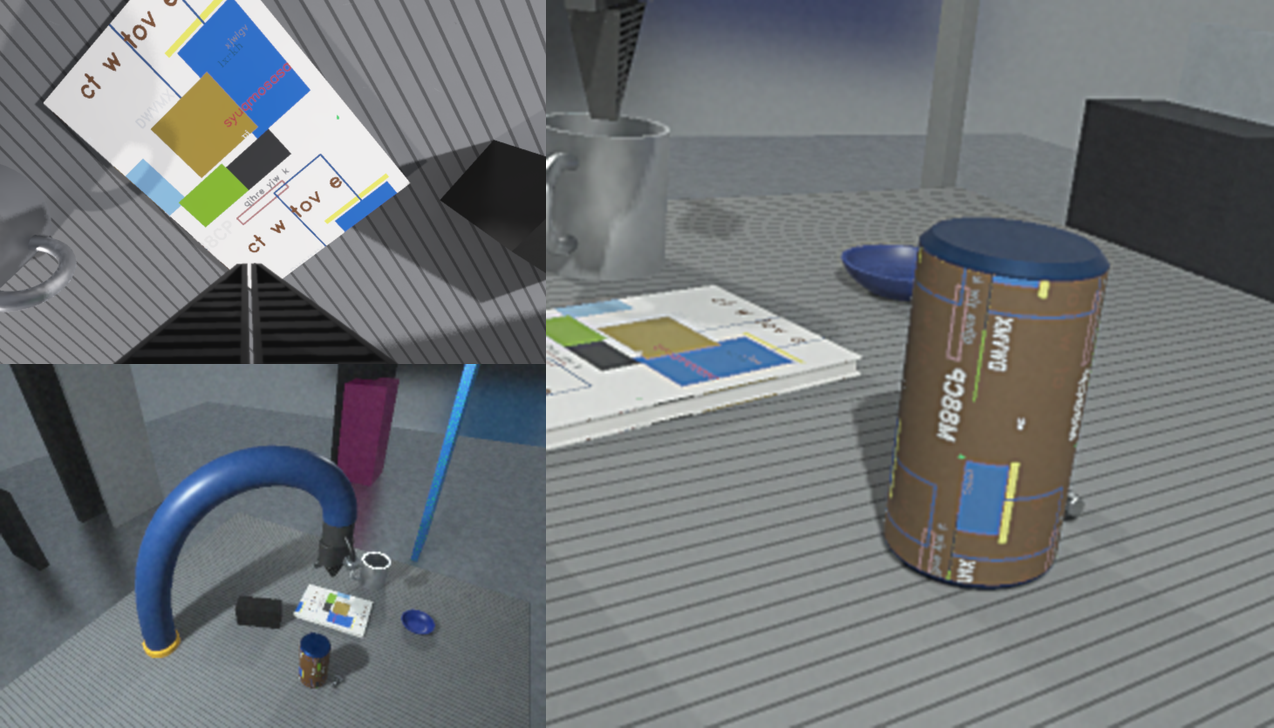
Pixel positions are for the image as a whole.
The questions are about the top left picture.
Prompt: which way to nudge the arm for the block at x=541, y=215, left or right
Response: right

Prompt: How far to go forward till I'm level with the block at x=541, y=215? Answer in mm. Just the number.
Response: 62

